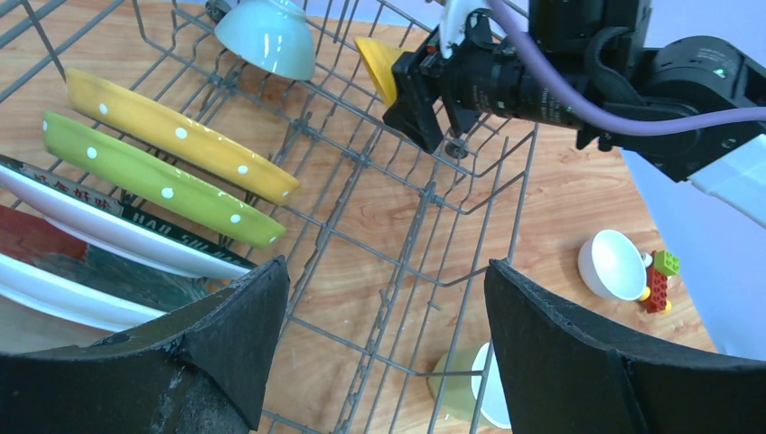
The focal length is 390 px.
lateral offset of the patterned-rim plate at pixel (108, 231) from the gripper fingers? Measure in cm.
The left/right displacement of the patterned-rim plate at pixel (108, 231) relative to the tool tip is 15.8 centimeters to the left.

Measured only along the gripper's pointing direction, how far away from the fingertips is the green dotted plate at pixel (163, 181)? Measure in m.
The approach depth from the fingertips to the green dotted plate at pixel (163, 181) is about 0.089 meters.

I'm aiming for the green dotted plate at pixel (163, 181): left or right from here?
To center on the green dotted plate at pixel (163, 181), the arm must translate left.

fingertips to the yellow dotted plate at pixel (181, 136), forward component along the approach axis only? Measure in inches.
The forward offset of the yellow dotted plate at pixel (181, 136) from the gripper's fingertips along the gripper's pointing direction is 4.7 inches.

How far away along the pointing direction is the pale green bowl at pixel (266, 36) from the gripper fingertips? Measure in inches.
Looking down the gripper's axis, the fingertips are behind the pale green bowl at pixel (266, 36) by 13.4 inches.

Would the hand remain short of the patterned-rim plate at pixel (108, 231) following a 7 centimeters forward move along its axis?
no

